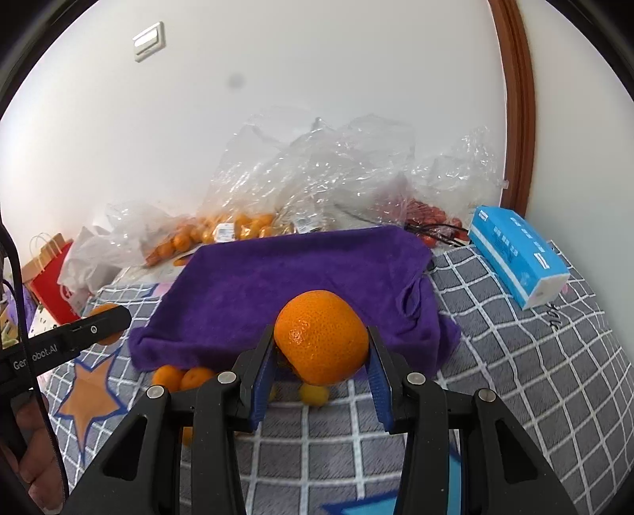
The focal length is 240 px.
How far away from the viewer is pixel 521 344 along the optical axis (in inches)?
7.20

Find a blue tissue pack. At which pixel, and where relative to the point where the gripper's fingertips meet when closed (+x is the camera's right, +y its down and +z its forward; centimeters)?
(517,260), offset (23.5, -4.8, 9.6)

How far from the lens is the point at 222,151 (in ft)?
1.43

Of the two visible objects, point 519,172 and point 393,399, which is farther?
point 519,172

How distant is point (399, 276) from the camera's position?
28.9 cm

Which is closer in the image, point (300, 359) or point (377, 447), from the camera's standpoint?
point (300, 359)

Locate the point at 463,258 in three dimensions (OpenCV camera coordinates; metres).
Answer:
(0.200, -0.016, 0.305)

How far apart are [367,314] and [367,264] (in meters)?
0.09

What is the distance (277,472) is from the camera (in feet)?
0.47

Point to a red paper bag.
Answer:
[50, 281]

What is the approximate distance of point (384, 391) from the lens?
72 millimetres

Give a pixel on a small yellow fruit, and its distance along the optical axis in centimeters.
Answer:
[314,394], 18.9 centimeters

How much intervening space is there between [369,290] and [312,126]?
0.33m

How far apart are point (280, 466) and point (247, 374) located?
0.468 ft

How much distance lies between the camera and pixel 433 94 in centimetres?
35.7

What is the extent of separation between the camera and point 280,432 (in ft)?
0.58

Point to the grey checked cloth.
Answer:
(535, 376)

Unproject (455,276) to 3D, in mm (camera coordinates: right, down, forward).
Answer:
(177, 9, 291)

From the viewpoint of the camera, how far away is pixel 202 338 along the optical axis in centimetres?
26.5

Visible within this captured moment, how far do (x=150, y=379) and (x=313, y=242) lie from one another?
29.8cm

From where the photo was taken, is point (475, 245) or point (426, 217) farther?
point (426, 217)
